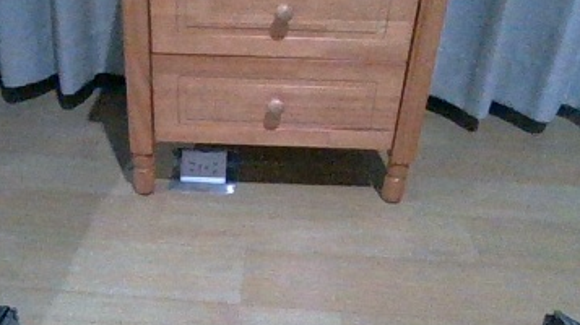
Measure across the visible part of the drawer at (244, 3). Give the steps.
Actual size ≈ 38.1 cm
Opposite edges: (150, 0), (416, 11)
Apparent size = sqrt((416 - 150)^2 + (11 - 0)^2) = 266 px
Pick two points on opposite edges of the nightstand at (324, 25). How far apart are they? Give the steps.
Actual size ≈ 45.4 cm
Opposite edges: (123, 20), (440, 29)
Apparent size = sqrt((440 - 123)^2 + (29 - 20)^2) = 317 px
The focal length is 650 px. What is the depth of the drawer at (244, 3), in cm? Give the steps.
Depth = focal length * actual size / apparent size = 650 * 38.1 / 266 = 93.1 cm
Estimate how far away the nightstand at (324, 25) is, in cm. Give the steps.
Depth = focal length * actual size / apparent size = 650 * 45.4 / 317 = 93.1 cm
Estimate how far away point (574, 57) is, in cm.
127.2
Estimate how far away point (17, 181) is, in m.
1.13
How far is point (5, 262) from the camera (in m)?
0.94
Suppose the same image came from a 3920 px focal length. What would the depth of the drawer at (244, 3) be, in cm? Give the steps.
Depth = focal length * actual size / apparent size = 3920 * 38.1 / 266 = 561.5 cm
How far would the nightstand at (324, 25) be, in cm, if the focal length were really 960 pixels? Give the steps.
Depth = focal length * actual size / apparent size = 960 * 45.4 / 317 = 137.5 cm
